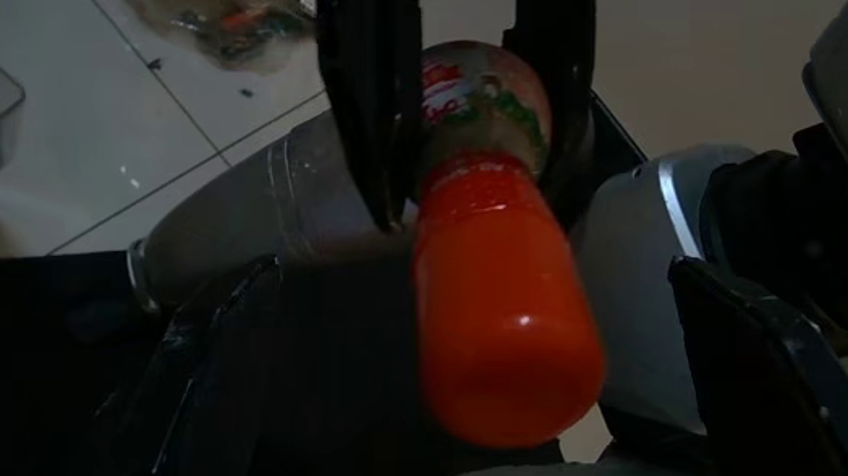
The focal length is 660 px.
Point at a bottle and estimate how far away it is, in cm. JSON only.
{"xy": [510, 348], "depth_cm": 8.7}
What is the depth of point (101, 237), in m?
0.801
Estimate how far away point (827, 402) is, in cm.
7.2
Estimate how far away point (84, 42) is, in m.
0.899
